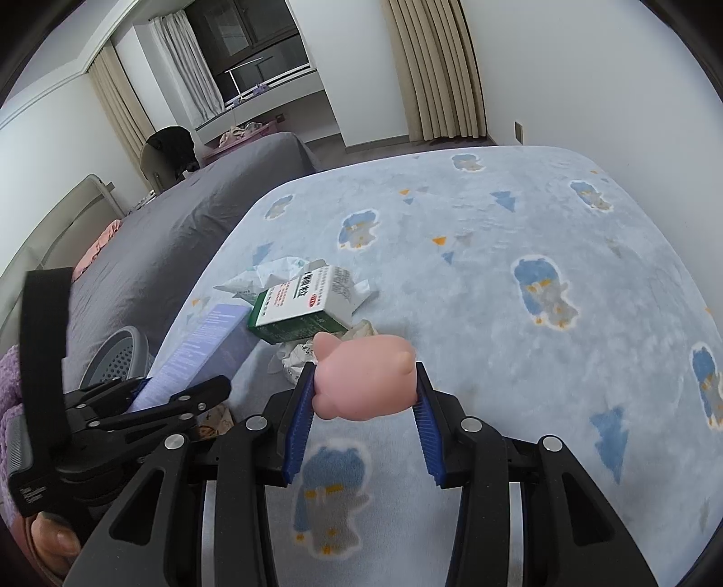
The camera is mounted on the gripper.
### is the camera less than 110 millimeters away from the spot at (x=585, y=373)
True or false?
false

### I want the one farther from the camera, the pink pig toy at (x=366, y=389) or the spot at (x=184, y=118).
Probably the spot at (x=184, y=118).

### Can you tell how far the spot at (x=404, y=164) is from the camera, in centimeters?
It's 45.1 centimeters away.

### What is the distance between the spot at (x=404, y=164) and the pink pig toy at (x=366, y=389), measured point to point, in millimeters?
About 466 millimeters.

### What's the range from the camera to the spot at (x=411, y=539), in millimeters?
It's 124 millimeters away.

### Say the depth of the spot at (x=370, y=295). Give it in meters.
Approximately 0.264 meters.

